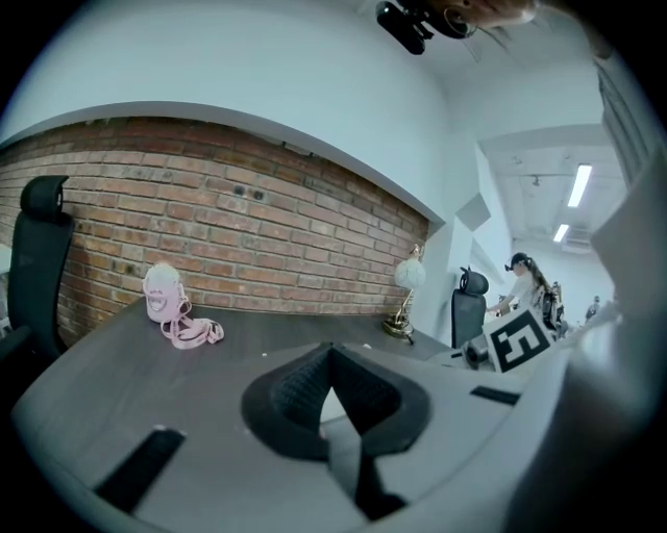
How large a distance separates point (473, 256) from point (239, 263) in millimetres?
2282

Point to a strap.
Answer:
[191,340]

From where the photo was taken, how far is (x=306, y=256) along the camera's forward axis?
0.645m

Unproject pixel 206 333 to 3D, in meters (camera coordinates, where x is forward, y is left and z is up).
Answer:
(0.325, 0.323, -0.174)

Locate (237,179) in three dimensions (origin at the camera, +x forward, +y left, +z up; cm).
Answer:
(47.7, 34.4, 31.6)

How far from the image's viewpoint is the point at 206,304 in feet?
1.597

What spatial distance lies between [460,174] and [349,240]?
0.928 m

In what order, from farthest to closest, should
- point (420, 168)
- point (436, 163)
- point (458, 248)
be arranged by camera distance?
point (458, 248) → point (436, 163) → point (420, 168)

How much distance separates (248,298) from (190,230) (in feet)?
1.074

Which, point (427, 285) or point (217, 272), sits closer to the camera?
point (217, 272)

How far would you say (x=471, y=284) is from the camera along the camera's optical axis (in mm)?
801

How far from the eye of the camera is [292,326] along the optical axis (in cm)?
54.2

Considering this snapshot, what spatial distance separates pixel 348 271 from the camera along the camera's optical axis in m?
0.751

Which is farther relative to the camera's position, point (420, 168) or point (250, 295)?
point (420, 168)

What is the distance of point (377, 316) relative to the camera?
0.842 meters

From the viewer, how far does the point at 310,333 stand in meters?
0.518

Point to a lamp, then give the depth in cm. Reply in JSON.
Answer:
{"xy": [411, 274], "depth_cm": 58.3}

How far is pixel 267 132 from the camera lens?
0.436 meters

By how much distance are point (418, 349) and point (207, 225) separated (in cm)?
90.8
